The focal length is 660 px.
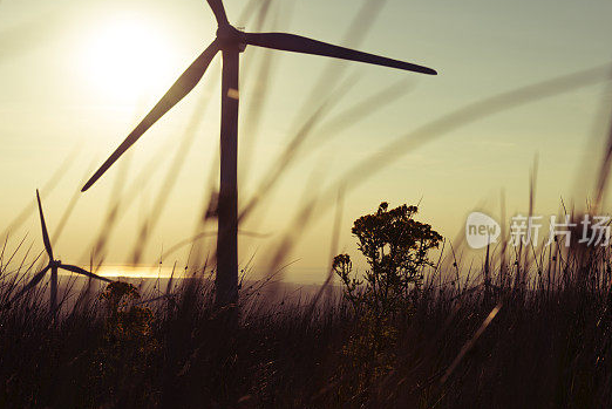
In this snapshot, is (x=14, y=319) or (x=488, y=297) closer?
(x=14, y=319)

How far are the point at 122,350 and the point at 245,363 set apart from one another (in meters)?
1.07

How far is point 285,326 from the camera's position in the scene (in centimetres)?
865

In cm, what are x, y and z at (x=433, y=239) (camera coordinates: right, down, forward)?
(123, 35, 653)

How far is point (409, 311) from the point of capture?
6.34 metres

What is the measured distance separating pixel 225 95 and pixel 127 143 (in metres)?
1.61

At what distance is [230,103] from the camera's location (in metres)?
8.36

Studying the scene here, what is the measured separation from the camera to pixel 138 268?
3.12 metres

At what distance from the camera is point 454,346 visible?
603cm

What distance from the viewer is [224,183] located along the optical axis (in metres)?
2.53

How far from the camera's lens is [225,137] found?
3.42m

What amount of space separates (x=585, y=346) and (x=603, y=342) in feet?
0.61

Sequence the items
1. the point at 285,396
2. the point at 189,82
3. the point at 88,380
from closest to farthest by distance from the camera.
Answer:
the point at 285,396, the point at 88,380, the point at 189,82

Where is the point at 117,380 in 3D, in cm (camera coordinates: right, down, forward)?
(-106, 99, 361)

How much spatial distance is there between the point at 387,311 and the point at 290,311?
3554 millimetres

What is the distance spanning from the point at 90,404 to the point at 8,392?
56 centimetres

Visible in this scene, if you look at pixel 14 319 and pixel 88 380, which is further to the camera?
pixel 14 319

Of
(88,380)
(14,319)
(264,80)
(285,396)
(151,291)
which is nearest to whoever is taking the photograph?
(264,80)

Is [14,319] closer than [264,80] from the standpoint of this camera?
No

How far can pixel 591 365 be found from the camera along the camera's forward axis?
452 cm

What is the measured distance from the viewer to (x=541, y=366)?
120 inches

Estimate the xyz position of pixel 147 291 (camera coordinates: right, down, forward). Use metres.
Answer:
(-1.67, 0.91, 6.79)

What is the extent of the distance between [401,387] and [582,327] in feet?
7.80
